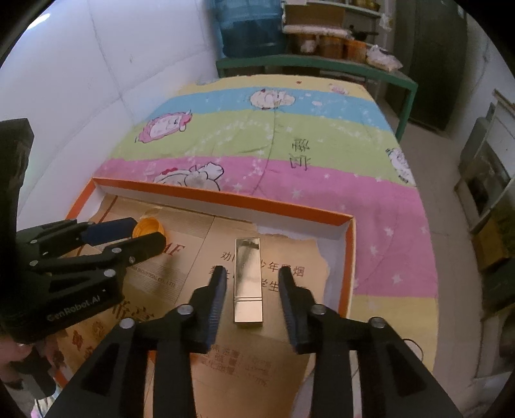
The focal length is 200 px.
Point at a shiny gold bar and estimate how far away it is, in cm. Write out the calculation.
Position in the image: (247, 260)
Edges: (234, 281), (261, 280)
Span in pixels = sqrt((261 - 234)**2 + (281 - 280)**2) = 27 px
Actual span ~ 1.7 cm
Distance from the camera = focal length * actual span / span in pixels = 200 * 1.7 / 27 = 12.6 cm
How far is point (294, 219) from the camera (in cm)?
14.3
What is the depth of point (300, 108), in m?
0.284
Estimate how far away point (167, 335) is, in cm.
6.1
